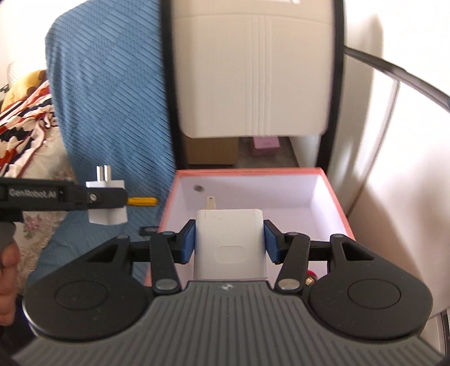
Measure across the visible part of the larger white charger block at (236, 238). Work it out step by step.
Physical size: about 3.9 cm
Endpoints: (195, 238), (264, 239)
Apparent size = sqrt((264 - 195)^2 + (239 - 238)^2) = 69 px
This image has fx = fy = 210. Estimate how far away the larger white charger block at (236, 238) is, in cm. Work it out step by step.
Distance = focal length * physical size / apparent size = 210 * 3.9 / 69 = 11.9 cm
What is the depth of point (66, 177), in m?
0.47
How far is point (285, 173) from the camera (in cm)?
40.6
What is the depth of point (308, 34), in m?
0.25
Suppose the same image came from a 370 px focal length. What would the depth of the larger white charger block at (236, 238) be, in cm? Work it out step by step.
Distance = focal length * physical size / apparent size = 370 * 3.9 / 69 = 20.9 cm
